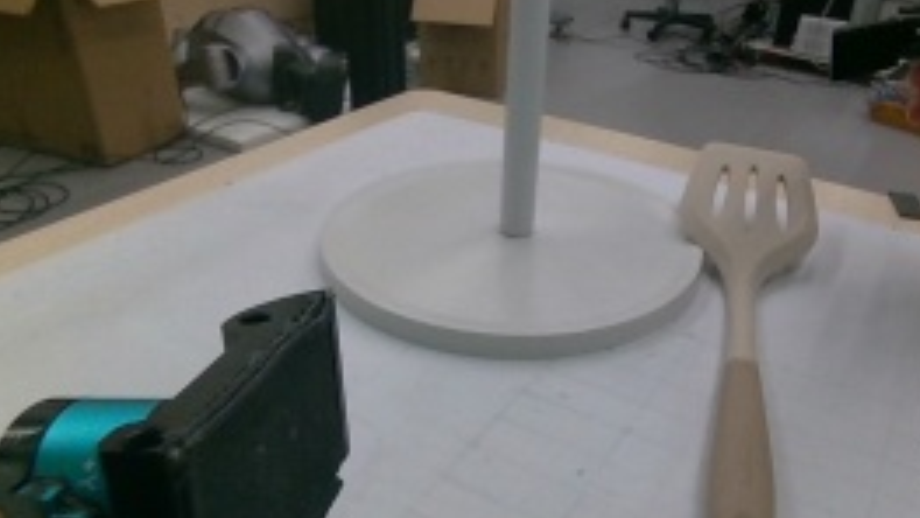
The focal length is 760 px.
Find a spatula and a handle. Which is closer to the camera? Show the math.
Spatula: pixel (746, 211), depth ≈ 46.1 cm
Handle: pixel (739, 488), depth ≈ 26.4 cm
Depths: 26.4 < 46.1
Closer: handle
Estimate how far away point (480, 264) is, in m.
0.390
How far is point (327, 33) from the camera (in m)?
3.062
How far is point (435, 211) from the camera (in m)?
0.438
